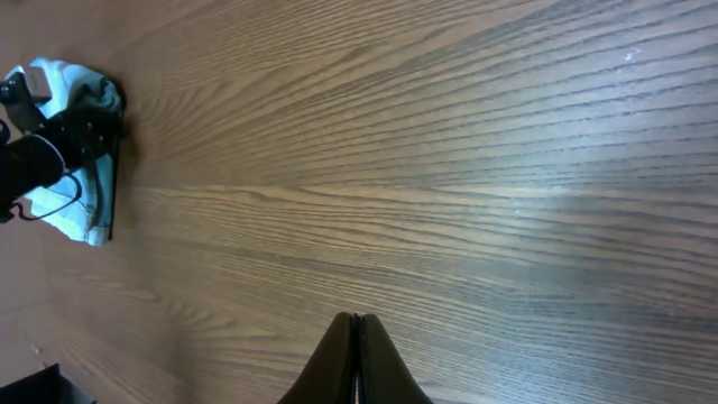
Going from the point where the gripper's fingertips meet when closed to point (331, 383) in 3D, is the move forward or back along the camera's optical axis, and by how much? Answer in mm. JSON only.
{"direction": "back", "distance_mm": 35}

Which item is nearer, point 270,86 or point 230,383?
point 270,86

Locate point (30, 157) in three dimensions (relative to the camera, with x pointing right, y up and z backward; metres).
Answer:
(-0.378, 0.050, -0.419)

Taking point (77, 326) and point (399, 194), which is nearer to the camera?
point (399, 194)

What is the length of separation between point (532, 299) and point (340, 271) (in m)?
0.17

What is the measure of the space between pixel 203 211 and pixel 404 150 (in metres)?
0.29

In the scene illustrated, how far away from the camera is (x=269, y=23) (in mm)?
367

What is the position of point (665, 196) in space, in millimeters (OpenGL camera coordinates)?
(181, 2, -210)

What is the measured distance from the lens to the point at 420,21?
0.28 metres

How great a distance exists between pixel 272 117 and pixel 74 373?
795 millimetres

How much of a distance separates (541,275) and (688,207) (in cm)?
9.0

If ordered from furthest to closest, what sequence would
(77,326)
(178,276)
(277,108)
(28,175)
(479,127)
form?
1. (77,326)
2. (178,276)
3. (28,175)
4. (277,108)
5. (479,127)

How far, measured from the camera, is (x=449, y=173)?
0.918ft

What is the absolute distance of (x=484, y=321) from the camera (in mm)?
276

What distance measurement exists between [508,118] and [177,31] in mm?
415

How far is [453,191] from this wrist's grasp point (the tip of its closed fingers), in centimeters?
20.3

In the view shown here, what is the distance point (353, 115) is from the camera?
0.32 m

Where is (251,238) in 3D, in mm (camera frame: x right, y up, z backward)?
(-118, -43, -412)

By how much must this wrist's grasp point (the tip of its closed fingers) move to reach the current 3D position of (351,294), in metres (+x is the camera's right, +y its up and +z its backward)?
(-0.004, -0.054, -0.248)

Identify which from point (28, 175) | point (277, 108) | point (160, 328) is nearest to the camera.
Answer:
point (277, 108)

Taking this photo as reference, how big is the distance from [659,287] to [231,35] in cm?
43.6

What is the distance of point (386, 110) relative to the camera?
30.4cm

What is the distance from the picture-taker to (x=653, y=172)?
21.2 centimetres

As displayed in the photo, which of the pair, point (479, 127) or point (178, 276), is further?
point (178, 276)

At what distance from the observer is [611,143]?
0.22m

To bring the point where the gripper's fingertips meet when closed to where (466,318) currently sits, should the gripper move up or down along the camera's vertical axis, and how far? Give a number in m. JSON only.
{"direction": "down", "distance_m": 0.057}

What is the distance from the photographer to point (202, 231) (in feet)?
1.52
